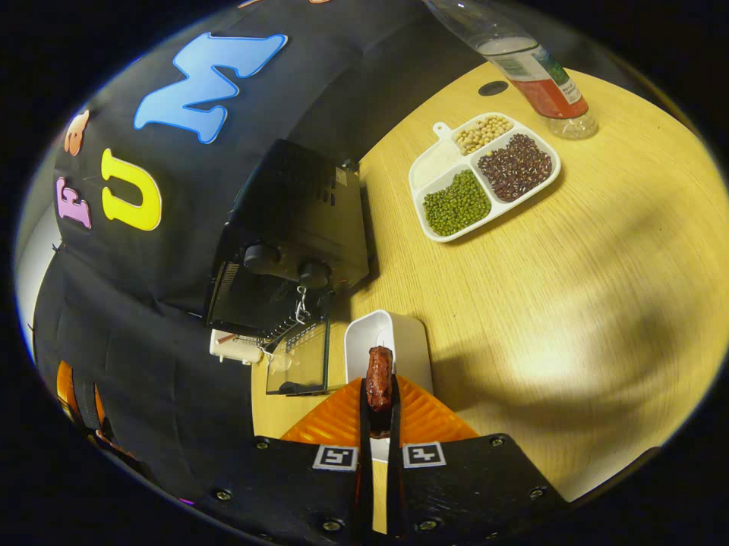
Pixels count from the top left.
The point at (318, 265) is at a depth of 26.4 cm.
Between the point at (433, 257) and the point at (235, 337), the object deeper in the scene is the point at (235, 337).
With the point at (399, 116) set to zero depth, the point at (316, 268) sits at -11.0 cm.
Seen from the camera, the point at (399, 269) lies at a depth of 26.9 cm.
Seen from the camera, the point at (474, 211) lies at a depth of 18.5 cm.
